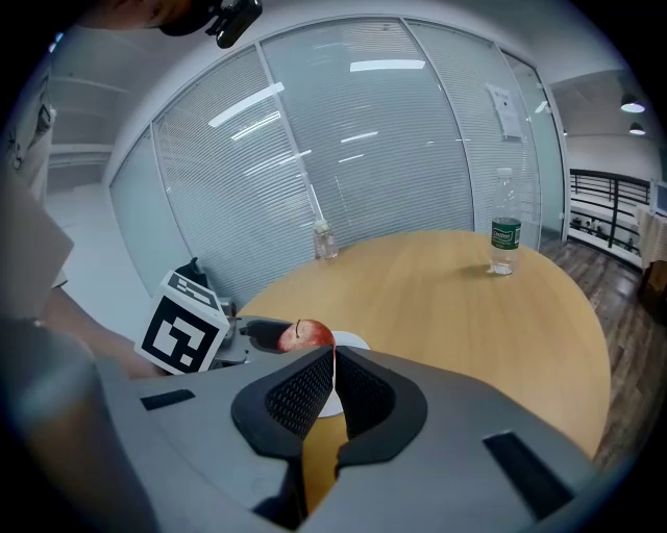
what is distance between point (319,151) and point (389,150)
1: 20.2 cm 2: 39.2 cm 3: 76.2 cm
2
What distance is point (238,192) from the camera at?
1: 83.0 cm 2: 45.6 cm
1
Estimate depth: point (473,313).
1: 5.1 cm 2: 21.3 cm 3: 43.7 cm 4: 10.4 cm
2
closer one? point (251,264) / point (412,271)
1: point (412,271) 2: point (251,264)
1
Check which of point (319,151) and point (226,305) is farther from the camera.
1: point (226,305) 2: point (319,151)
2
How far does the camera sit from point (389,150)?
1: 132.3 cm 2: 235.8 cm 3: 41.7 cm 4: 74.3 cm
4
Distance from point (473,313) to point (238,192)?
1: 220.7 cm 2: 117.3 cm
2
